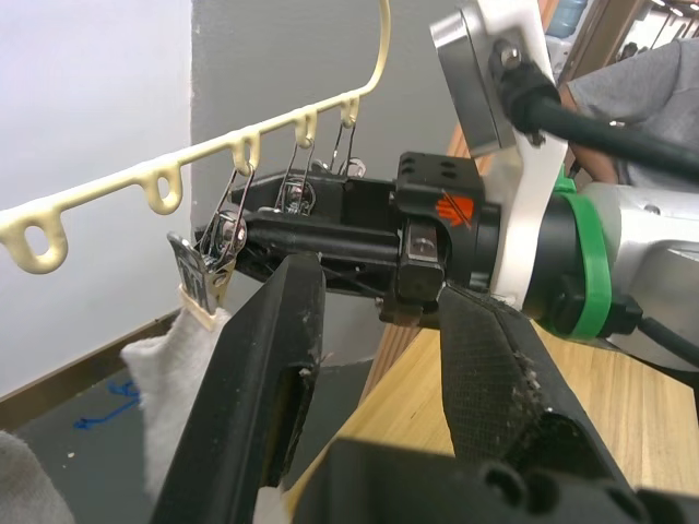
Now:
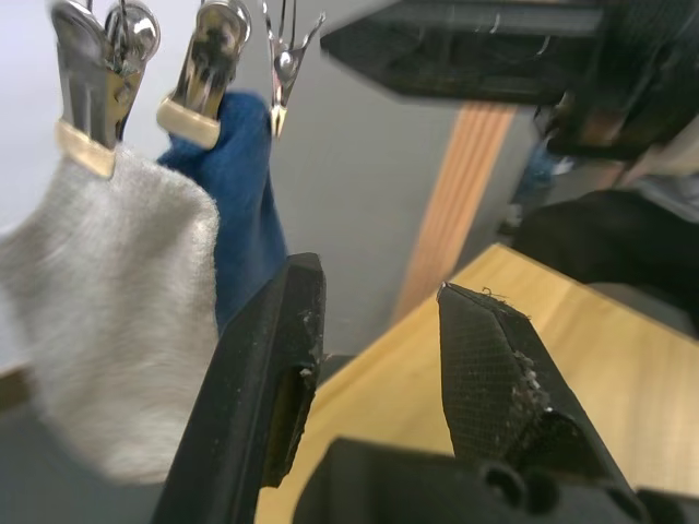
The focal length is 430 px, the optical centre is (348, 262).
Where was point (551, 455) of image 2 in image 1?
on the gripper
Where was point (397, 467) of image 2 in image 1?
on the gripper
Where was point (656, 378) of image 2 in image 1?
[644, 403]
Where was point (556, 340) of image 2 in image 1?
hidden
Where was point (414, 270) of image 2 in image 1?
hidden
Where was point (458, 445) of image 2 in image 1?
on the gripper
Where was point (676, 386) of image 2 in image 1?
[661, 410]
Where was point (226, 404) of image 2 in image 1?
on the gripper
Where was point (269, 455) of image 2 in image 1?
on the gripper
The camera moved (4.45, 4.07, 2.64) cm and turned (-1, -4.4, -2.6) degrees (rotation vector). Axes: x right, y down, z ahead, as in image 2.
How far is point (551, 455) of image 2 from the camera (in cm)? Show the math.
Match in image 1: it moves with the camera, so can't triangulate
Depth ≈ 6.2 cm
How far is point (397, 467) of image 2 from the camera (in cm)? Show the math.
Match in image 1: it moves with the camera, so can't triangulate
Depth ≈ 4.8 cm
